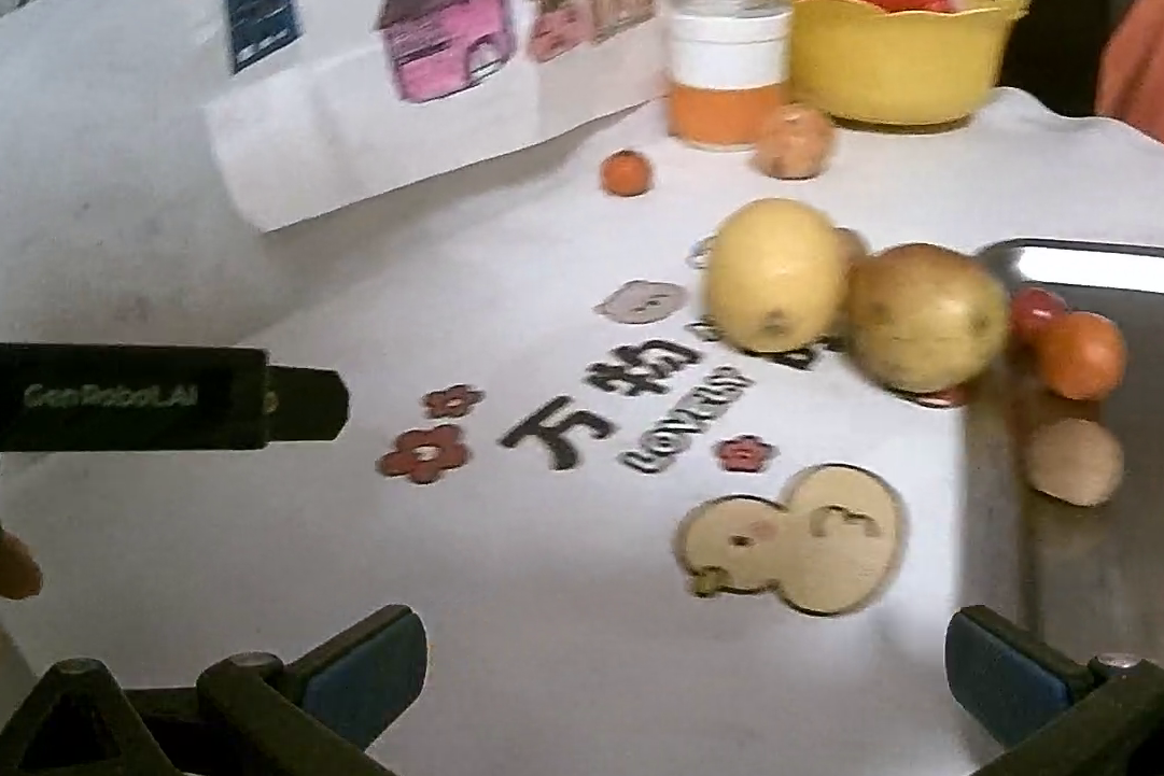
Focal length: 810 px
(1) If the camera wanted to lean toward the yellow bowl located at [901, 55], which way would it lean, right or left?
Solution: right
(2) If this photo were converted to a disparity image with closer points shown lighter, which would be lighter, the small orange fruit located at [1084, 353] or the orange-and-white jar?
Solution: the small orange fruit
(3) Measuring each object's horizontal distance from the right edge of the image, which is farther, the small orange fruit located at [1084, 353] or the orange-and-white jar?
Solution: the orange-and-white jar
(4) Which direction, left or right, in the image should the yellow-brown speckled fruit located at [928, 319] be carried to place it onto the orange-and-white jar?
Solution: left
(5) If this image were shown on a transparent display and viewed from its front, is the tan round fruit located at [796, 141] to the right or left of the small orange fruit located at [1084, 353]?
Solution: left
